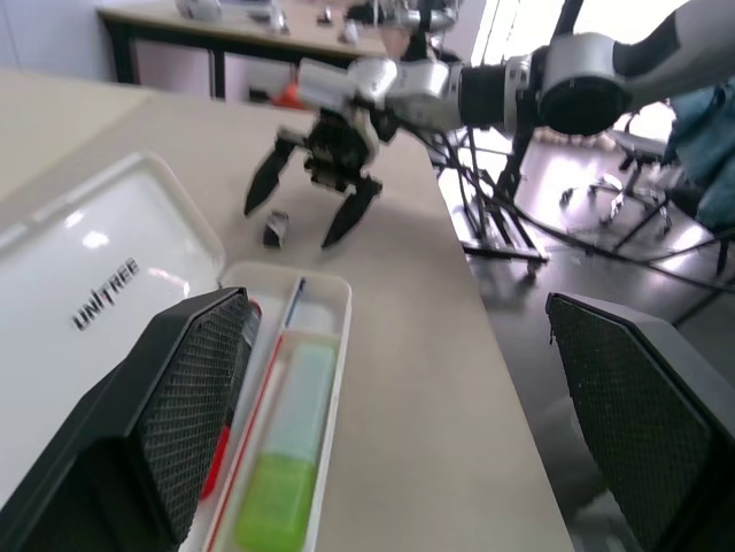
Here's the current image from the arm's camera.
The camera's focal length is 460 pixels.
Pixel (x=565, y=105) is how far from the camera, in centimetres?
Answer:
~34.7cm
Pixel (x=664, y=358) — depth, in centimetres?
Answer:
~6.7cm
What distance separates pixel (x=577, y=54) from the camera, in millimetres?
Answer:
~335mm
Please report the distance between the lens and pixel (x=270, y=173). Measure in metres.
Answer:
~0.406m
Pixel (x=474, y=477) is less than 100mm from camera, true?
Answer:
no
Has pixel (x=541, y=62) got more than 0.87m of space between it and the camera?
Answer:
no
